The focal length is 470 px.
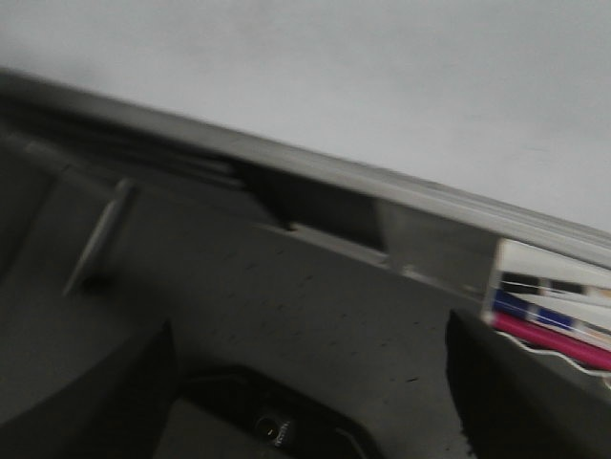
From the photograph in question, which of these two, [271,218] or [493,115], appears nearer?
[493,115]

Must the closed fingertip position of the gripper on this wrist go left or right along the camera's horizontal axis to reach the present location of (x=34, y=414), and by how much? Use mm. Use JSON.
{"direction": "left", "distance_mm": 43}

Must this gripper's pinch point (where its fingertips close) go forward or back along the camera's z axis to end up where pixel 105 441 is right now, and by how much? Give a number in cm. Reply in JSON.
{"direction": "back", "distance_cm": 4.1}

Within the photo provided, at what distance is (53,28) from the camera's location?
333 millimetres

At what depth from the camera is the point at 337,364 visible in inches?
41.74

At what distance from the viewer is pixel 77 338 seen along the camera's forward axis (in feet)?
3.980

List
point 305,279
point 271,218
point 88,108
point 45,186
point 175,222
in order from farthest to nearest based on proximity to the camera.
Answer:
point 45,186, point 175,222, point 305,279, point 271,218, point 88,108

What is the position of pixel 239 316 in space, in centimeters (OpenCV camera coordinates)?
(-17.3, 23.9, 114.9)

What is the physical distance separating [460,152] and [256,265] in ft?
3.147

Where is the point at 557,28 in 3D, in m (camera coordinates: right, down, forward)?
(0.111, -0.085, 0.211)

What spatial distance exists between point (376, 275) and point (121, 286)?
0.668 meters

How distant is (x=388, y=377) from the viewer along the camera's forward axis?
103.1 centimetres

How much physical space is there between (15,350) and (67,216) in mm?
374

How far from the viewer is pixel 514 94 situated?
232 millimetres

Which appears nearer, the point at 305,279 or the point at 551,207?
the point at 551,207

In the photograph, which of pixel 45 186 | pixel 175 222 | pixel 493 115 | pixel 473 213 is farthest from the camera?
pixel 45 186

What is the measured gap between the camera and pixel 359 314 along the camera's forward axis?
1.088 metres

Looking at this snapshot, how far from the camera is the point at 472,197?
0.269m

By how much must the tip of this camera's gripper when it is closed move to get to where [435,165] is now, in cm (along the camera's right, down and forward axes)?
(7.2, -6.3, 15.2)

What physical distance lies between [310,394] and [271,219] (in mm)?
565

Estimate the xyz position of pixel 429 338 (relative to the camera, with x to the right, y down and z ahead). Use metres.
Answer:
(0.266, 0.265, 1.041)

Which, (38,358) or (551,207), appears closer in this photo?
(551,207)

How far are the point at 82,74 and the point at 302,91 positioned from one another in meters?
0.180

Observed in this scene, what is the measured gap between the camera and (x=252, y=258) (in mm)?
1189

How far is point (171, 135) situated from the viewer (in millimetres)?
339

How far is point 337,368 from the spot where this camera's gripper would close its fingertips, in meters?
0.991

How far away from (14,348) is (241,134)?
123.2cm
